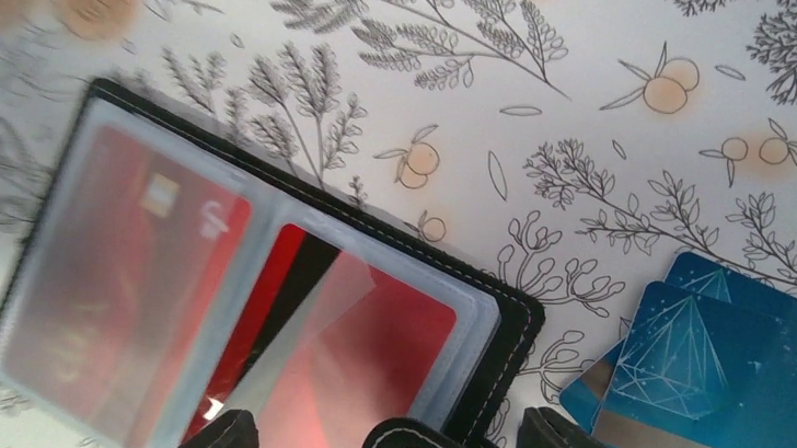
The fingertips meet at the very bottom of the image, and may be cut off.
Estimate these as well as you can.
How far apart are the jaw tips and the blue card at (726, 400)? 9.0 cm
